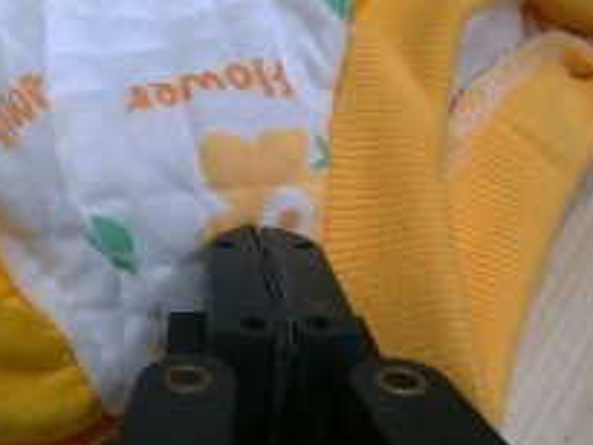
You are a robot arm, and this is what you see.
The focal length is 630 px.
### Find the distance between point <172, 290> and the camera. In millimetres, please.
Around 94 millimetres

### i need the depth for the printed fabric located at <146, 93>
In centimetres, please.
Around 9.8 centimetres

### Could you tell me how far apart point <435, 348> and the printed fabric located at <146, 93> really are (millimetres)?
Around 59 millimetres

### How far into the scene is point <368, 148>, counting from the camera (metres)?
Around 0.104 metres

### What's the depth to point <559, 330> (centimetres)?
Around 13.8 centimetres

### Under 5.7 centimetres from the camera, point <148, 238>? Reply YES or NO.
NO

